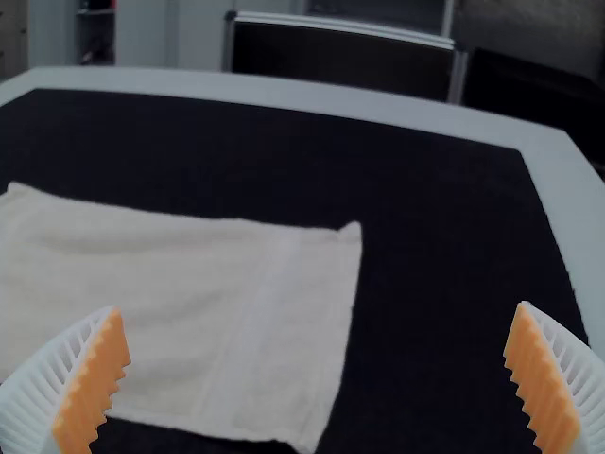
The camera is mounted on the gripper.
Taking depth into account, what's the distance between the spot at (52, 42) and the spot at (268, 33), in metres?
3.070 metres
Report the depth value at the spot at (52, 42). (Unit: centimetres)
364.2 centimetres
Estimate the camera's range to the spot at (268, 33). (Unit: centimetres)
159.8 centimetres
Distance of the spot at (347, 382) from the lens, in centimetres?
35.5 centimetres
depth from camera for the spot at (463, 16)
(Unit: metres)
3.572 metres
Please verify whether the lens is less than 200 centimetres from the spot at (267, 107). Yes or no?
yes
